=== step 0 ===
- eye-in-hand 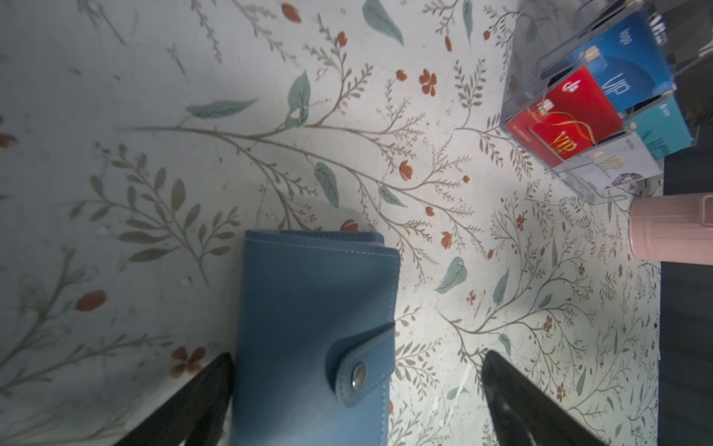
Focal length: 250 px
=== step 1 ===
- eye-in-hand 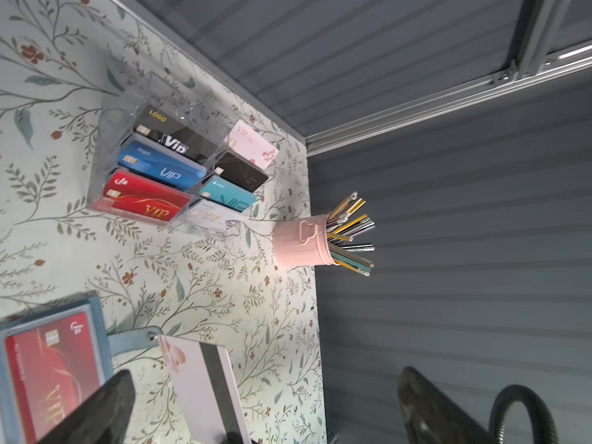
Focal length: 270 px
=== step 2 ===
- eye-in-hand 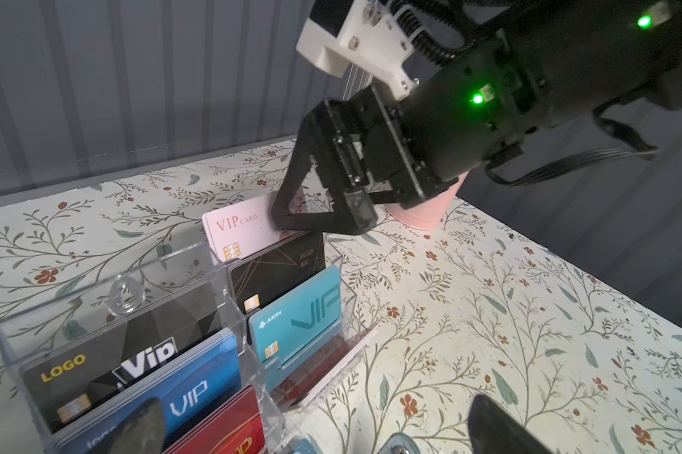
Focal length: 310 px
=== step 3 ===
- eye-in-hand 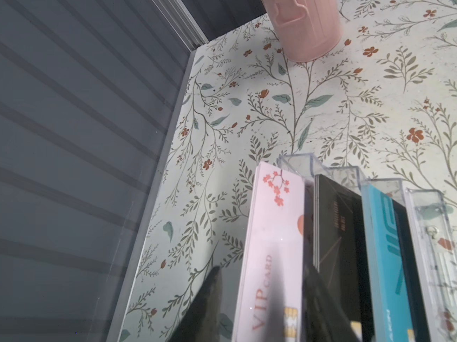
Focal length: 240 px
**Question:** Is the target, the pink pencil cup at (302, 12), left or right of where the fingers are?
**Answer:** right

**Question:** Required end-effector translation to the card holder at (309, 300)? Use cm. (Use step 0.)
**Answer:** 1.8 cm to the left / 1.8 cm up / 1.4 cm forward

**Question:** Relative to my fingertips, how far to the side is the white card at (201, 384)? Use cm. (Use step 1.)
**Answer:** 3.9 cm to the left

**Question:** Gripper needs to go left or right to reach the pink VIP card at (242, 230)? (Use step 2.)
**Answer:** left

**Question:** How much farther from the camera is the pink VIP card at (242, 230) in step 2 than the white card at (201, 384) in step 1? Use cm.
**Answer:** 4.4 cm

